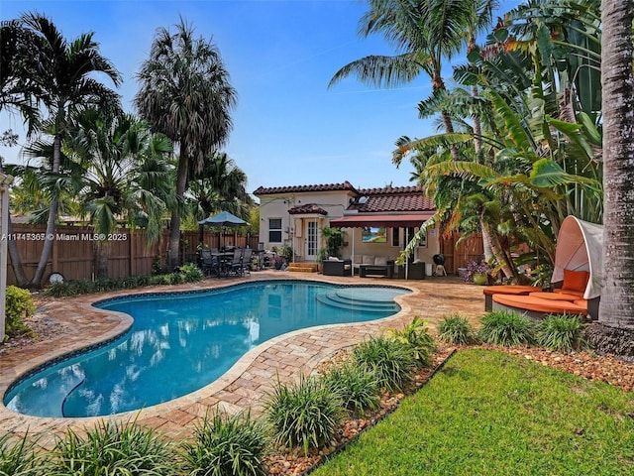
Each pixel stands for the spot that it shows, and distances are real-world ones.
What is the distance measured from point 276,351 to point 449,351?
336 cm

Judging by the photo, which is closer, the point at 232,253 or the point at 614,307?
the point at 614,307

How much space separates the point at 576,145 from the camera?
7.79m

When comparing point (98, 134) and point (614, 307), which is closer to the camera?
point (614, 307)

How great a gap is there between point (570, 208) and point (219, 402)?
30.2ft

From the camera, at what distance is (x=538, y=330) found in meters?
6.73

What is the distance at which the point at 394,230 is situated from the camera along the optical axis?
21125 mm

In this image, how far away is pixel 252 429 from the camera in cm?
331

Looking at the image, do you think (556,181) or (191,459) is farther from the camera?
(556,181)

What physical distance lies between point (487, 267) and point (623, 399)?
1174cm

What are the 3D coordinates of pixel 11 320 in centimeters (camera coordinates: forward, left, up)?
(705, 658, -178)

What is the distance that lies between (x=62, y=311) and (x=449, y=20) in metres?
15.6

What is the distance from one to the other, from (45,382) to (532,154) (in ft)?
36.3

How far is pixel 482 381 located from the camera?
499cm

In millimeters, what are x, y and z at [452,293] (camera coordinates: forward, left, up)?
(13367, -5516, -2243)

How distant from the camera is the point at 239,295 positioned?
49.2 feet

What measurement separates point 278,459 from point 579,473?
9.43 feet

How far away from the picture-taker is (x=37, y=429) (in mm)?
3930

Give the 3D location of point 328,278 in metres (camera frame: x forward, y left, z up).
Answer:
(18.19, -0.63, -2.23)

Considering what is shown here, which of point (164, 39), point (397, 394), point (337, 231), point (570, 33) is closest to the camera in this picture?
point (397, 394)

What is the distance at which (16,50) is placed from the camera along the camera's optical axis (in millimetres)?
10820

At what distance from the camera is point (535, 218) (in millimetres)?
11180

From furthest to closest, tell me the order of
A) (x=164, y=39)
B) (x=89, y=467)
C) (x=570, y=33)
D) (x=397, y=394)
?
(x=164, y=39) > (x=570, y=33) > (x=397, y=394) > (x=89, y=467)
